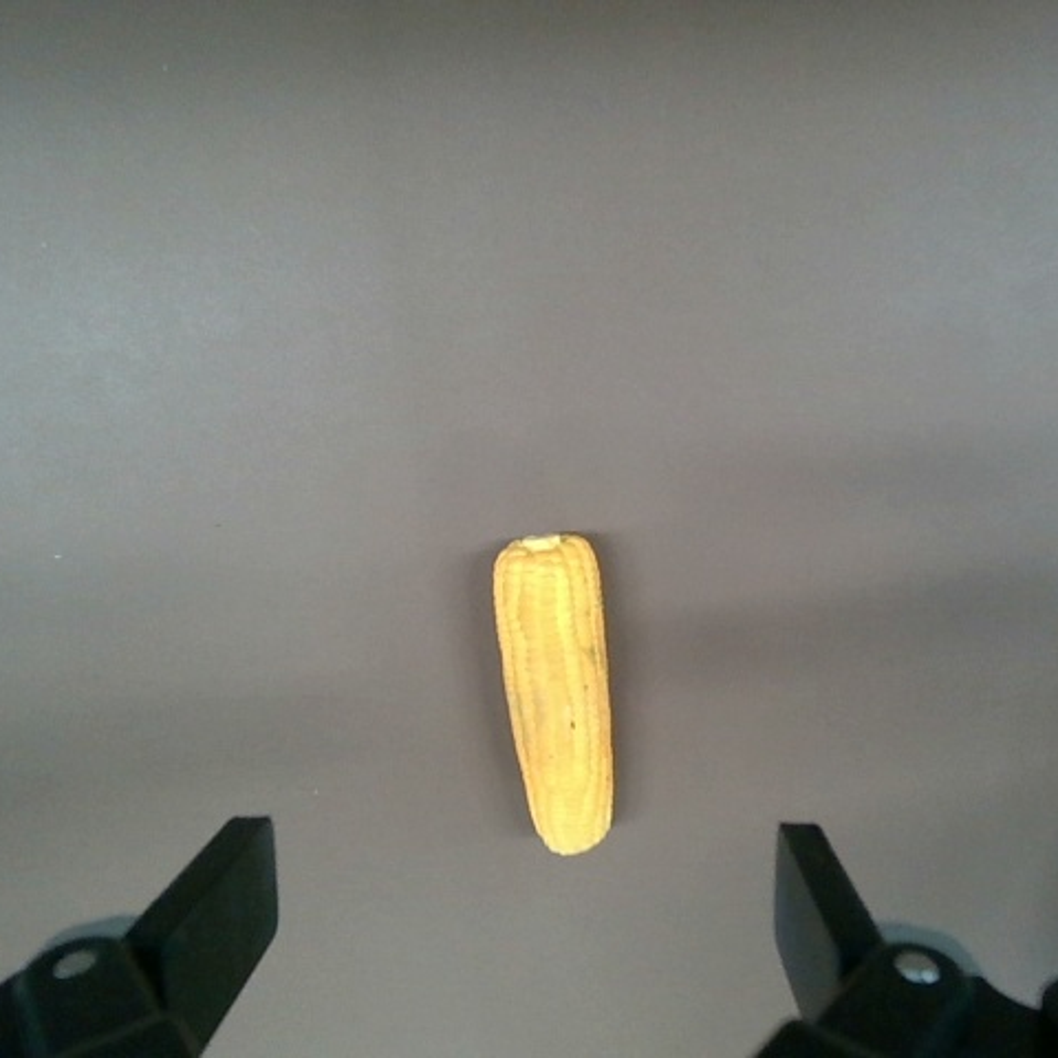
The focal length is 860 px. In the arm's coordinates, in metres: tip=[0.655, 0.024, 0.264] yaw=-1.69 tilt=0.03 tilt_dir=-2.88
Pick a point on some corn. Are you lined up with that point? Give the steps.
Corn: pixel (547, 574)
Spot straight below the gripper: (554, 596)
Offset right in the picture ≈ -0.002 m
Offset up in the picture ≈ 0.010 m
Picture right, in the arm's axes = (cos(yaw), sin(yaw)) = (cos(-1.69), sin(-1.69)) = (-0.119, -0.993)
Picture up, in the arm's axes = (-sin(yaw), cos(yaw)) = (0.993, -0.119)
Move = offset right × picture right + offset up × picture up = -0.002 × (-0.119, -0.993) + 0.010 × (0.993, -0.119) = (0.010, 0.001) m
Goal = tip + move = (0.655, 0.024) + (0.010, 0.001) = (0.665, 0.025) m
Length of the move = √(0.010² + 0.001²) = 0.010 m
Lined up (within 0.02 m)? 0.010 < 0.02, so yes
